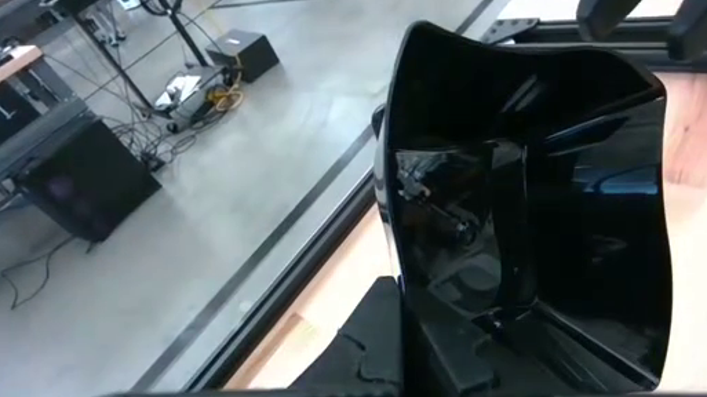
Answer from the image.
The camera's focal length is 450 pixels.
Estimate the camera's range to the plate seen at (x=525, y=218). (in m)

About 0.13 m

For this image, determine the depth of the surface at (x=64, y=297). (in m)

About 2.20 m

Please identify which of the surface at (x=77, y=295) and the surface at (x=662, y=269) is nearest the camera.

The surface at (x=662, y=269)

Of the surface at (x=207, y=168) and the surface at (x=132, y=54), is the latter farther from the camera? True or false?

True

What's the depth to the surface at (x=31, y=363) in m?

About 1.93 m

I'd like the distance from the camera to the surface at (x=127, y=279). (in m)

About 2.12 m

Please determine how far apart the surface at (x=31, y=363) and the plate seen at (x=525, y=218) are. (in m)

About 2.42 m

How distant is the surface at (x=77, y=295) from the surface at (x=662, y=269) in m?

About 2.53 m

